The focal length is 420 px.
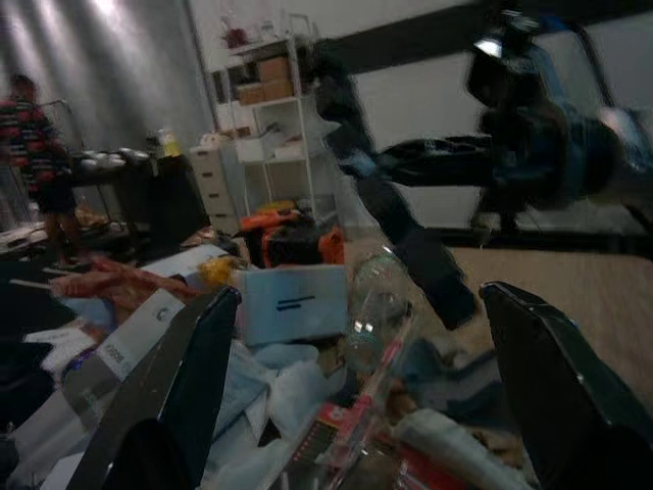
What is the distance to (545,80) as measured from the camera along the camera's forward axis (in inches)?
10.01

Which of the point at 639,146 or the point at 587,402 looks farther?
the point at 639,146

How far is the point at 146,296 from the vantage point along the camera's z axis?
0.420m

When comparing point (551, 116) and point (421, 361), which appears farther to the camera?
point (421, 361)

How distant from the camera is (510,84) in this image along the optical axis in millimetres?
261

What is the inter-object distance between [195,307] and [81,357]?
1.204ft

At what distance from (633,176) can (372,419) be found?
8.71 inches

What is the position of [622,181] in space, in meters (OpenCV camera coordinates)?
(0.179, -0.038, 0.254)

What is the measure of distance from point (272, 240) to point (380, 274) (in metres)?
0.167

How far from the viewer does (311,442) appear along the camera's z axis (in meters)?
0.257

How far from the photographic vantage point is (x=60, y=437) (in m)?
0.295

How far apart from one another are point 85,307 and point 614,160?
44.3 cm

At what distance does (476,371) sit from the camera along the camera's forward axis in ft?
1.000

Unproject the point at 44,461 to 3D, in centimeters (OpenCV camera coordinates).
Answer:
(-19.8, 15.1, 28.4)

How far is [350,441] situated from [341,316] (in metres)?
0.171

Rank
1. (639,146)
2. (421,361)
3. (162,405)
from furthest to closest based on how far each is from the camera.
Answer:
(421,361) → (639,146) → (162,405)

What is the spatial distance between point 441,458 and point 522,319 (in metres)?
0.177

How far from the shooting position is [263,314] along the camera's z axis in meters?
0.386

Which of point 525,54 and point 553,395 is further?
point 525,54

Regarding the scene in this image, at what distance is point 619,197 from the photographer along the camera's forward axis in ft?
0.868

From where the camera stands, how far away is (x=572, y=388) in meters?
0.070

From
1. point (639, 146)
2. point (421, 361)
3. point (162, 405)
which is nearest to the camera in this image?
point (162, 405)

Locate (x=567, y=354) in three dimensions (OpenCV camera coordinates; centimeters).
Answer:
(4.2, 2.0, 7.3)
